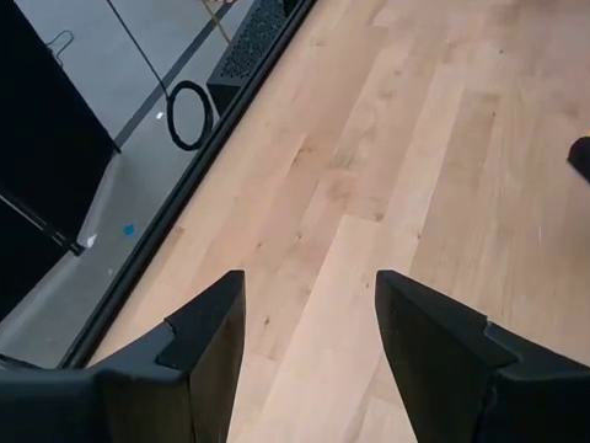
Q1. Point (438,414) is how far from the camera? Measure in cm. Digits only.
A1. 7.5

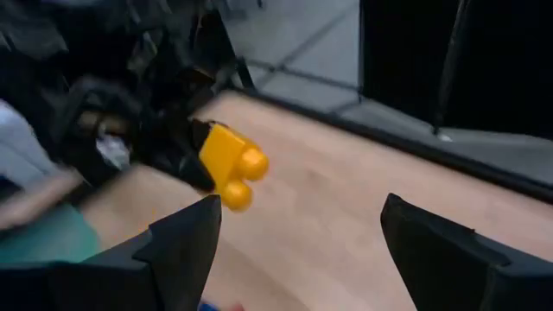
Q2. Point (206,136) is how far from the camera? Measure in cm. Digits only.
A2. 28.7

